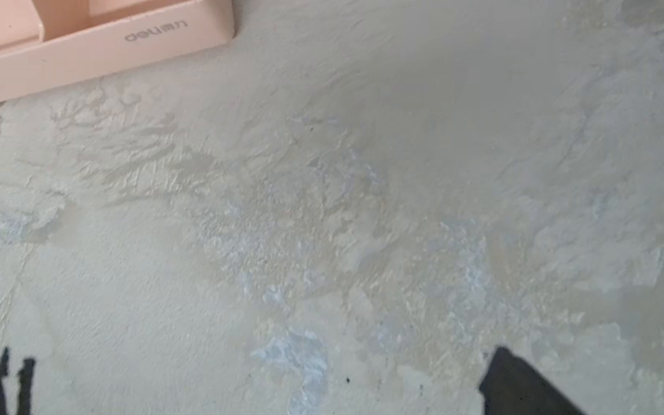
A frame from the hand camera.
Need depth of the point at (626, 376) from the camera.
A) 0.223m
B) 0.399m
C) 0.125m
A
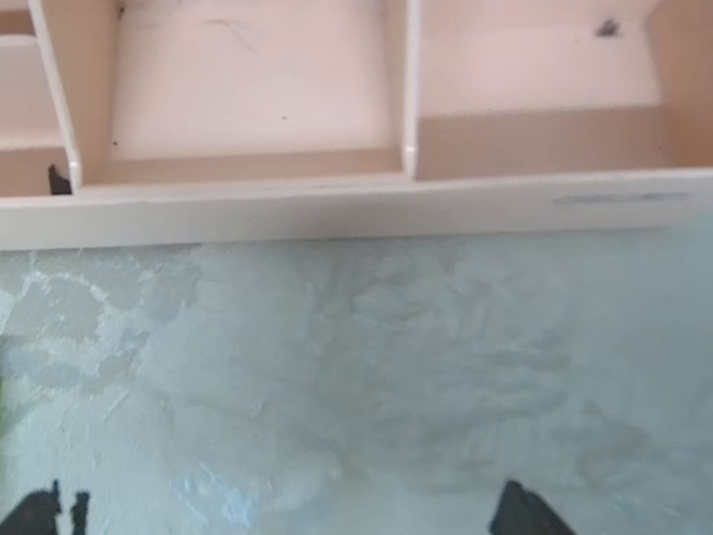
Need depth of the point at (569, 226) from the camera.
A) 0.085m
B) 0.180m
B
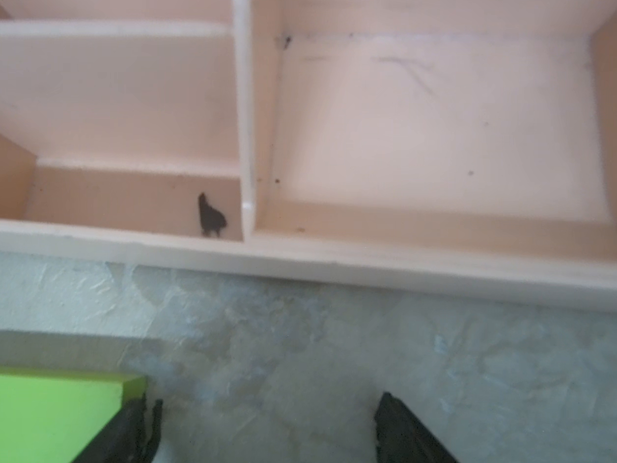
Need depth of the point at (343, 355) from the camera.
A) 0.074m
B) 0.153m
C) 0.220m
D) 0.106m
D
